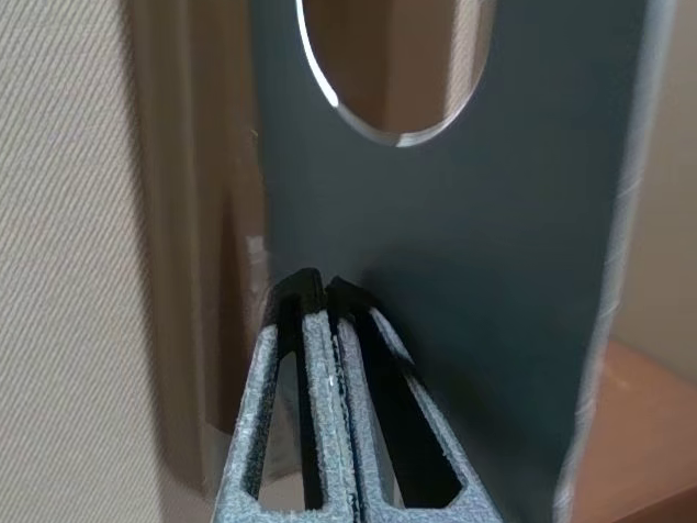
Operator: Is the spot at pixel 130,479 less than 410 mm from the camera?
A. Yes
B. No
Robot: A
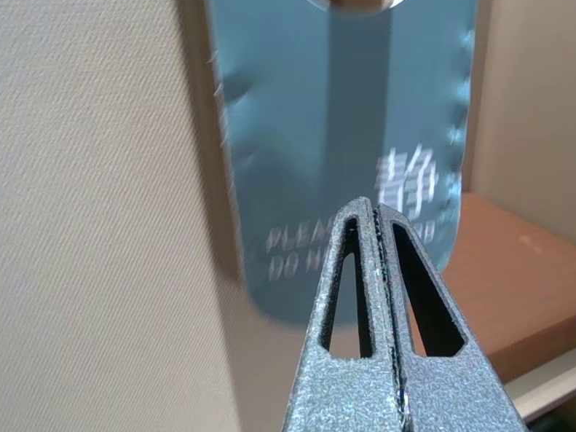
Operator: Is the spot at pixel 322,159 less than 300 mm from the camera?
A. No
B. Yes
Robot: B
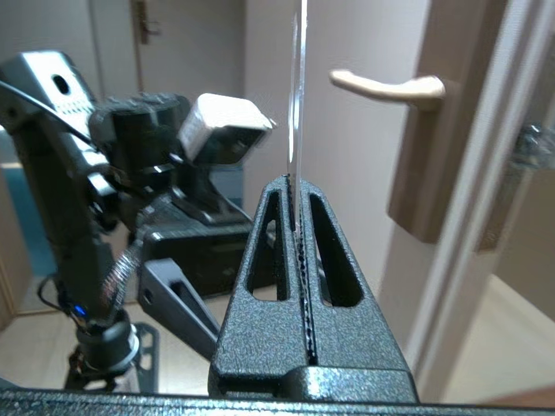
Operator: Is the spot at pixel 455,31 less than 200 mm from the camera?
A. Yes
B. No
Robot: B
